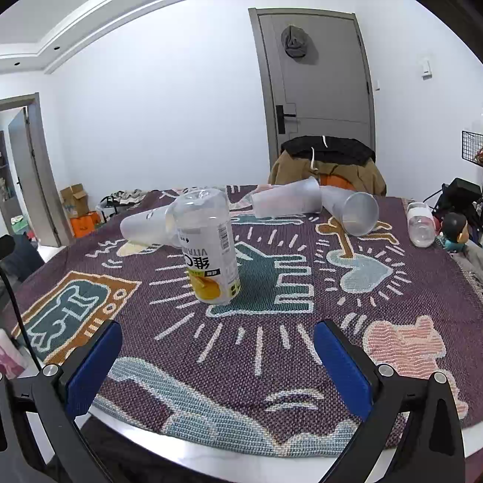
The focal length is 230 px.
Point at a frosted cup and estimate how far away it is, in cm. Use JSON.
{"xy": [354, 210], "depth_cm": 36.2}
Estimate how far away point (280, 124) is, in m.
1.517
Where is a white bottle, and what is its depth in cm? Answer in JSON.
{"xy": [201, 212], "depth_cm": 23.1}
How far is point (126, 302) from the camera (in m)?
0.303
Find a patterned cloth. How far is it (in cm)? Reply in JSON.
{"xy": [236, 376], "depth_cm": 19.2}
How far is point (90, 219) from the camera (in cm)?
234.7
